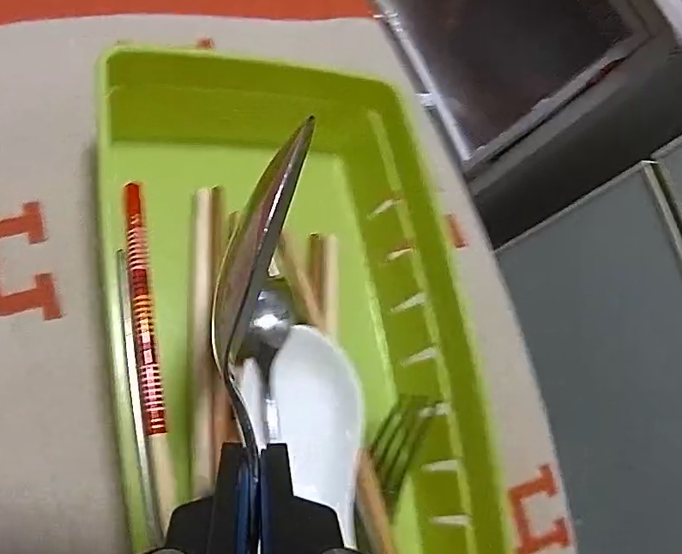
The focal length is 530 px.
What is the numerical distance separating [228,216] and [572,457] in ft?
1.723

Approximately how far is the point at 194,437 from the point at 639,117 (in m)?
0.559

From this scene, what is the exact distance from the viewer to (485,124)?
600 millimetres

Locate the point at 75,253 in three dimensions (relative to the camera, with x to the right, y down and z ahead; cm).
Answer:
(-9.3, -0.9, 17.1)

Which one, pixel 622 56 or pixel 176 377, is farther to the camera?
pixel 622 56

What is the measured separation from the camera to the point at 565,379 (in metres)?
0.559

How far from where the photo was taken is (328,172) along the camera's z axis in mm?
225

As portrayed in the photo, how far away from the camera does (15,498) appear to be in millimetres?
133

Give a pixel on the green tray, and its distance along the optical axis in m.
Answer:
(443, 291), 0.184 m

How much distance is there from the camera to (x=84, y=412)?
154 mm

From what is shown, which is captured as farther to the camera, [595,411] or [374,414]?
[595,411]

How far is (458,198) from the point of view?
0.241 m

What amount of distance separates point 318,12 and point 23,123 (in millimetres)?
172

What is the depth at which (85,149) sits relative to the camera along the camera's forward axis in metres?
0.186

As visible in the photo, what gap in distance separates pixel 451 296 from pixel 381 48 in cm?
17.1

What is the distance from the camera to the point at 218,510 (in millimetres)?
93

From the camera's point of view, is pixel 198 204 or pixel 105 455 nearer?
pixel 105 455

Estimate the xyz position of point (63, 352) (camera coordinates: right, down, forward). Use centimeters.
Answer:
(-9.1, 2.4, 15.7)
